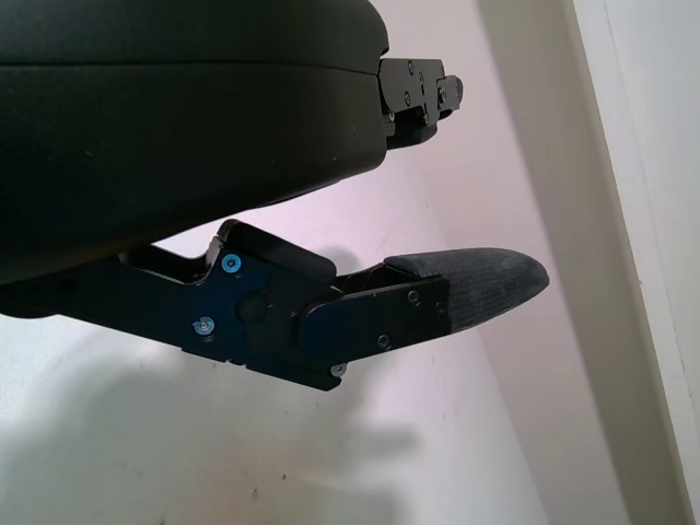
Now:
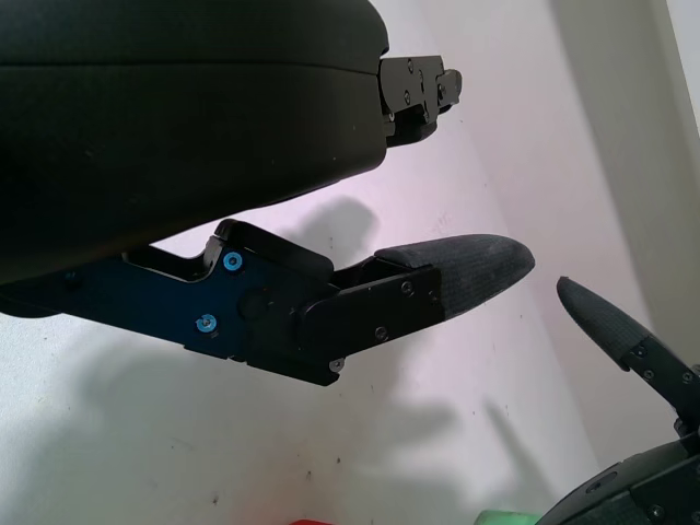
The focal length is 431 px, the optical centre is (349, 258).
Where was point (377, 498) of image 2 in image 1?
[322, 513]
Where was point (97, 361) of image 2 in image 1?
[39, 391]
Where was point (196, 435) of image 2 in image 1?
[142, 462]
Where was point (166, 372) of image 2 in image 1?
[113, 398]
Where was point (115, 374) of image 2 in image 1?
[58, 403]
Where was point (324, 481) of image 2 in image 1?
[270, 500]
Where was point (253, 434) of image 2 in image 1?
[200, 457]
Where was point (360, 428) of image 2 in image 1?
[307, 444]
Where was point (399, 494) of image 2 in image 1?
[343, 508]
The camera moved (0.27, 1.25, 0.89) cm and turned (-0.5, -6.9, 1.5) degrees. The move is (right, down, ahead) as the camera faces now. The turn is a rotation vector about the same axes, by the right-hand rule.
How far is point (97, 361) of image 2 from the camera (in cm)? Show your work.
Match in image 1: (39, 391)
Lens distortion: small
With the camera's turn undone = (39, 391) rotated by (0.5, 6.9, -1.5) degrees = (116, 384)
Parallax in y = 384 - 361 = 23 px
Pixels from centre = 384 - 258 = 126 px
Depth = (focal length * move down - pixels from centre * move ahead) / parallax = (431 * 1.25 - 126 * 0.89) / 23 = (538.75 - 112.14) / 23 = 426.61 / 23 = 18.5 cm
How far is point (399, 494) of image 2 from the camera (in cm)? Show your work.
Match in image 1: (343, 508)
Lens distortion: small
With the camera's turn undone = (343, 508) rotated by (0.5, 6.9, -1.5) degrees = (402, 504)
Parallax in y = 504 - 494 = 10 px
Pixels from centre = 504 - 258 = 246 px
Depth = (focal length * move down - pixels from centre * move ahead) / parallax = (431 * 1.25 - 246 * 0.89) / 10 = (538.75 - 218.94) / 10 = 319.81 / 10 = 32.0 cm
